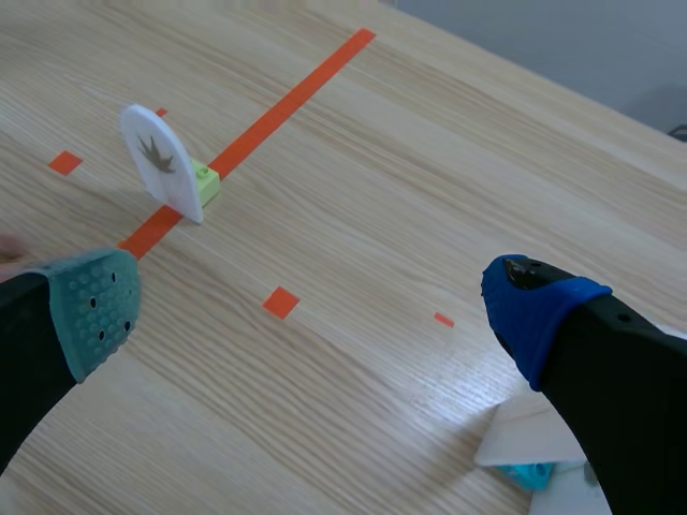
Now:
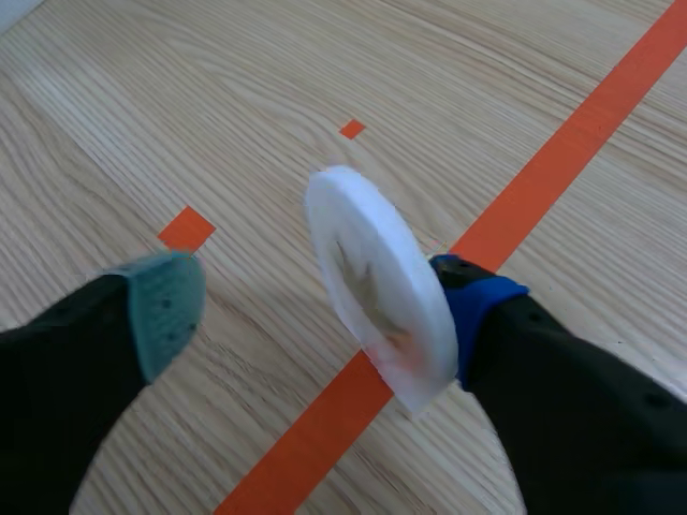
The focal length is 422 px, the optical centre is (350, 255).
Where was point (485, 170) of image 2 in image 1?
[229, 129]
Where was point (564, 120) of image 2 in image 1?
[271, 107]
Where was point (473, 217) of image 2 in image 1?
[222, 150]
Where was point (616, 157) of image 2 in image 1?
[293, 122]
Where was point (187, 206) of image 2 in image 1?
[65, 151]
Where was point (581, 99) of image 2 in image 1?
[280, 97]
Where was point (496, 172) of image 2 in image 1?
[235, 130]
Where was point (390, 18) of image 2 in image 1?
[184, 56]
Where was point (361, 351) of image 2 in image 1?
[164, 205]
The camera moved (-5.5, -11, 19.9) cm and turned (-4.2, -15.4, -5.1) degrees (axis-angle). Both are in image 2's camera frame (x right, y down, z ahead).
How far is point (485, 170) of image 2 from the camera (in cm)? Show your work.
Same point in image 1: (229, 129)
Lens distortion: small
Without the rotation = (229, 129) rotated by (4.2, 15.4, 5.1) degrees = (357, 94)
Shift in x = 357 - 485 = -128 px
Pixels from centre = 357 - 350 = 7 px
Depth = (focal length × move right - pixels from centre × move ahead) / shift = (422 × (-5.5) - 7 × 19.9) / (-128) = (-2321 - 139.3) / (-128) = -2460.3 / (-128) = 19.2 cm
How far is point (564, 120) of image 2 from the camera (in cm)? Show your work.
Same point in image 1: (271, 107)
Lens distortion: small
Without the rotation = (271, 107) rotated by (4.2, 15.4, 5.1) degrees = (400, 71)
Shift in x = 400 - 564 = -164 px
Pixels from centre = 400 - 350 = 50 px
Depth = (focal length × move right - pixels from centre × move ahead) / shift = (422 × (-5.5) - 50 × 19.9) / (-164) = (-2321 - 995) / (-164) = -3316 / (-164) = 20.2 cm
